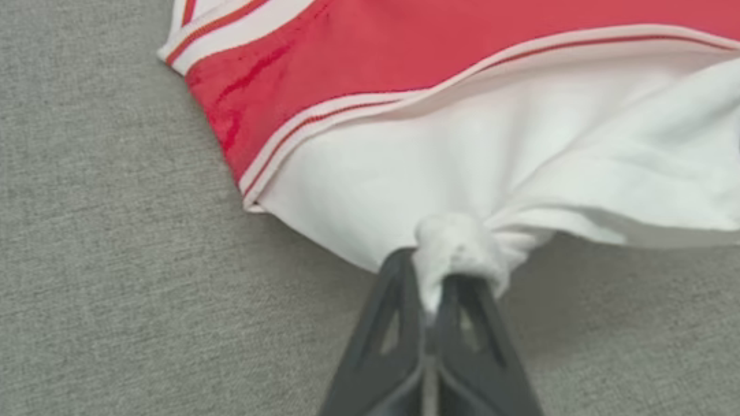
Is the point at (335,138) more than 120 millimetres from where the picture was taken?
Yes.
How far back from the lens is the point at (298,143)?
Somewhere near 187 millimetres.
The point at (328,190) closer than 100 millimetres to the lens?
No.
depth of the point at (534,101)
I'd say 187 millimetres.
